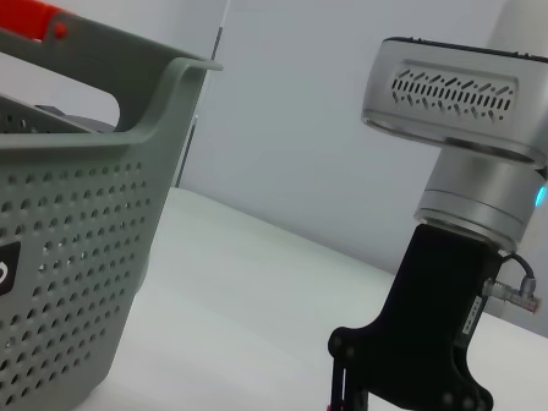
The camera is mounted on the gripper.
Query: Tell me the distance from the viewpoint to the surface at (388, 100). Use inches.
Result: Around 14.3 inches.
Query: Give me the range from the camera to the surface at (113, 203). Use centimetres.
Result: Looks like 33.5 centimetres.
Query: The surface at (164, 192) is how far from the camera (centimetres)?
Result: Somewhere near 38.7 centimetres.
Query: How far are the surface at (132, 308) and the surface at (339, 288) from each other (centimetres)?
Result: approx 27.0 centimetres
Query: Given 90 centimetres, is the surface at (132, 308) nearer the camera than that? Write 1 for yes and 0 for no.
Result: 1
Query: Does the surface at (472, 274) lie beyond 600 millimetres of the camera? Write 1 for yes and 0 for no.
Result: 0
